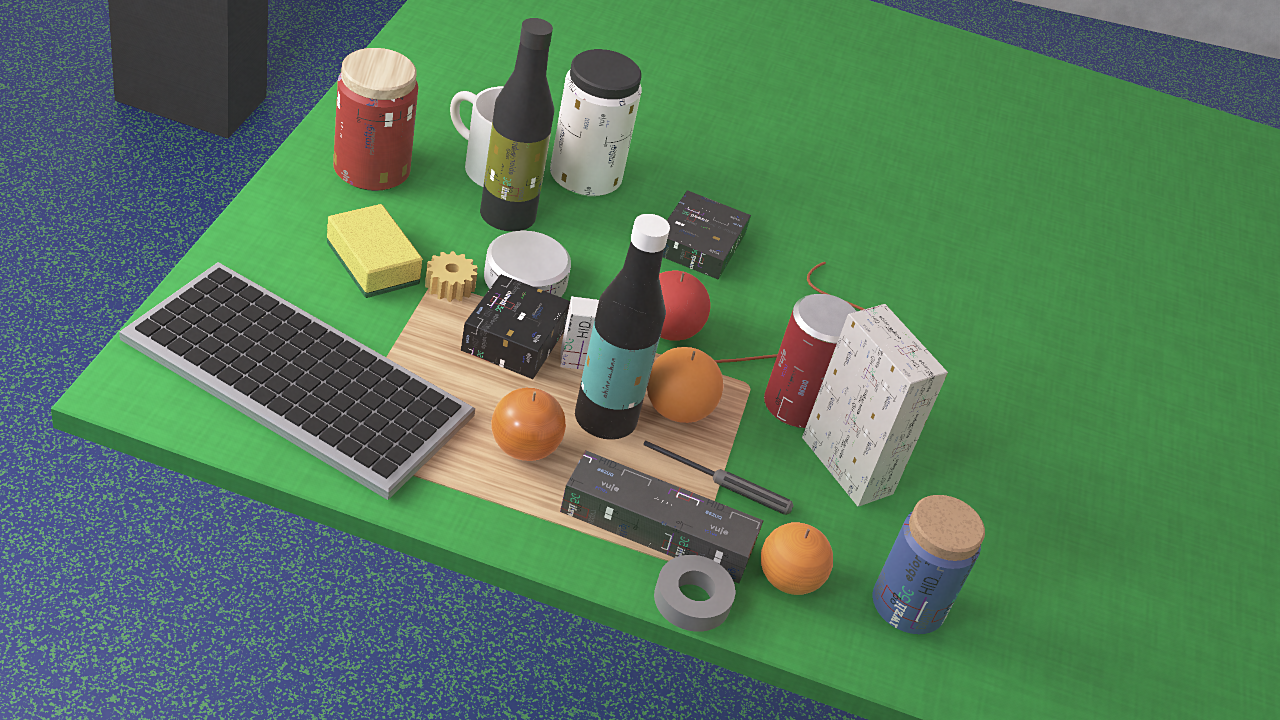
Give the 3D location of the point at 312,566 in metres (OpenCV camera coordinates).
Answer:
(-0.479, 0.302, 2.217)

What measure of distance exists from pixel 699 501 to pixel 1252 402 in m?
0.675

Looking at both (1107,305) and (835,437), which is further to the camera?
(1107,305)

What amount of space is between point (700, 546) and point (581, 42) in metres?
0.820

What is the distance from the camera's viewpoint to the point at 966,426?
150.3 centimetres

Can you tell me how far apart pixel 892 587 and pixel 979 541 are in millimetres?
89

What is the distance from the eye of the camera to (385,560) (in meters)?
2.248

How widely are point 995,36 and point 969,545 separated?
275.0 cm

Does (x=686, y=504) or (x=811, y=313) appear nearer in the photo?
(x=686, y=504)

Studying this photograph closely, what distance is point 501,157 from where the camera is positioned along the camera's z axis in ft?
5.027

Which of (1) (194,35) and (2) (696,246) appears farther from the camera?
(1) (194,35)

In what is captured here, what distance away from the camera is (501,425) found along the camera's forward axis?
1.328 meters

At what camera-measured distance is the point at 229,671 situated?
206.6cm

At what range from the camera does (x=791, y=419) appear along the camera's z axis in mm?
1447

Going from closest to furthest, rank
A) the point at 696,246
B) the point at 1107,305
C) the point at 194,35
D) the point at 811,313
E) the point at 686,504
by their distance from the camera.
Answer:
1. the point at 686,504
2. the point at 811,313
3. the point at 696,246
4. the point at 1107,305
5. the point at 194,35

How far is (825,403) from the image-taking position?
1402 mm

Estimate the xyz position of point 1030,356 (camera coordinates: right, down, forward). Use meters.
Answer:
(0.412, -0.004, 1.600)

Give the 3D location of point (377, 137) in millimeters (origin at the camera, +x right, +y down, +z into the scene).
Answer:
(-268, -227, 1546)

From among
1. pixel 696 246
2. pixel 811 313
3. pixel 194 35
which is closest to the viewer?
pixel 811 313

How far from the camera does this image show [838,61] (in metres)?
1.963

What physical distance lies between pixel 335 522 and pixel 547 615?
971mm

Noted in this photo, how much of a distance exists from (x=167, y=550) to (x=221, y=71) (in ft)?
3.318

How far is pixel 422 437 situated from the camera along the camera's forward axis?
1337mm
